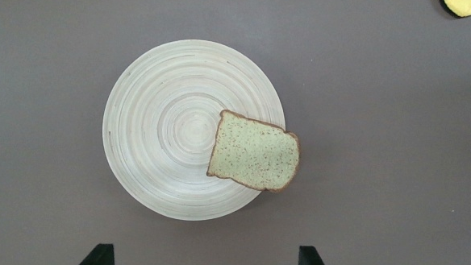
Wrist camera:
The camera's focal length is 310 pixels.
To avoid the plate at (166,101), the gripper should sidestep right.
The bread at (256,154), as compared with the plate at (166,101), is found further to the right in the image.
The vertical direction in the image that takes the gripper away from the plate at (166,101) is down.
